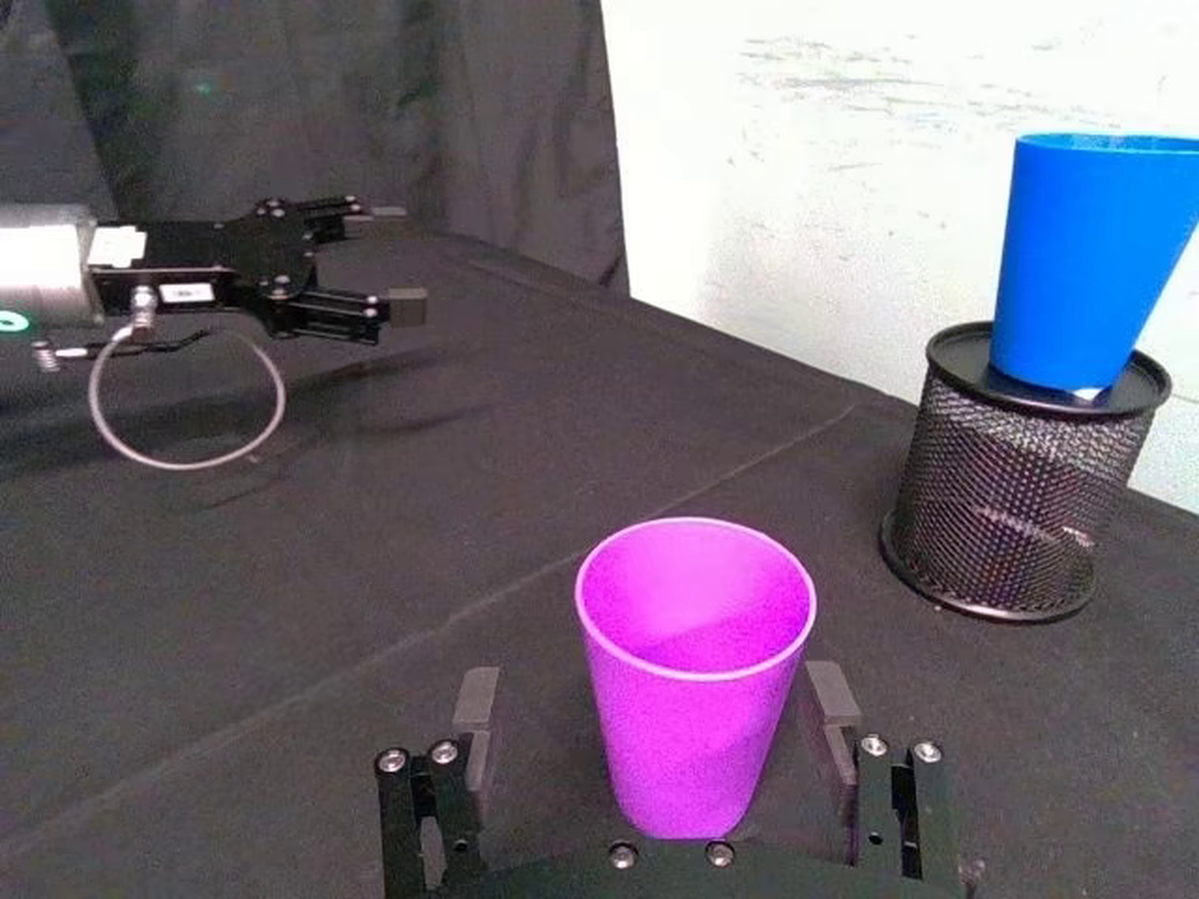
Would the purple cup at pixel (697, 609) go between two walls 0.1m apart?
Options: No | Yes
Yes

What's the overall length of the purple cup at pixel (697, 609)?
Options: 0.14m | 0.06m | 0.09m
0.09m

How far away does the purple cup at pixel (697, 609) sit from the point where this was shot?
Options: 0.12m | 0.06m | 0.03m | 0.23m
0.23m

